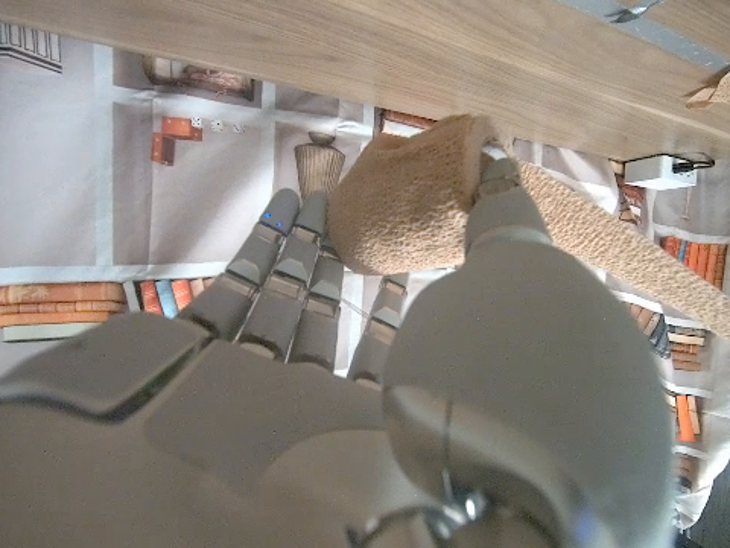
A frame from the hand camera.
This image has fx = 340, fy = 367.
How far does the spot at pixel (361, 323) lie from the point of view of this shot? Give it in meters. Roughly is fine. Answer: 0.54 m
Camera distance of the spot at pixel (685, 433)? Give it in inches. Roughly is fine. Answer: 35 in
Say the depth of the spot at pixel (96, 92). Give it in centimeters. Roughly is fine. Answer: 39 cm
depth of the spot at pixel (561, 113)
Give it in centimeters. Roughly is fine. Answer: 53 cm
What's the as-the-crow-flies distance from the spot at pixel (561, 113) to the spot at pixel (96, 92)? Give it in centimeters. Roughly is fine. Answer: 63 cm
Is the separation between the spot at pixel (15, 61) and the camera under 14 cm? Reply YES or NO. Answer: NO
